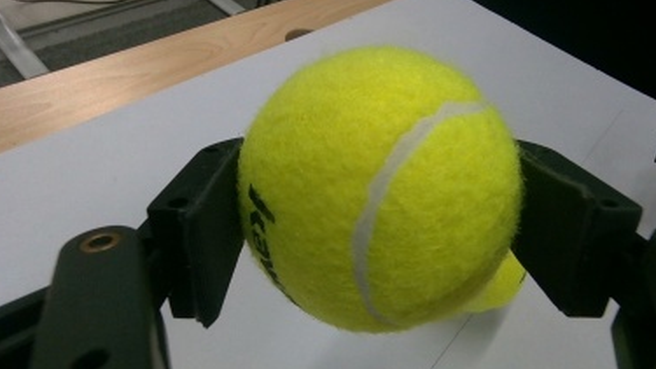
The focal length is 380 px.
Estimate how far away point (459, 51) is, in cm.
45.0
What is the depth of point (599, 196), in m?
0.078
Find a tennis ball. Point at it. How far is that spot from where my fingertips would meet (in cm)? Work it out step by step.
Where the fingertips would meet: at (364, 181), depth ≈ 10.8 cm
Tennis ball: at (380, 186), depth ≈ 7.2 cm
Forward = object depth - fingertip depth = 7.2 - 10.8 = -3.6 cm
Right of the fingertips ≈ 0.1 cm
Down from the fingertips ≈ 0.2 cm
Total distance = √(forward² + right² + down²) = √((-3.6)² + 0.1² + 0.2²) = 3.6 cm
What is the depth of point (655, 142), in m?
0.404
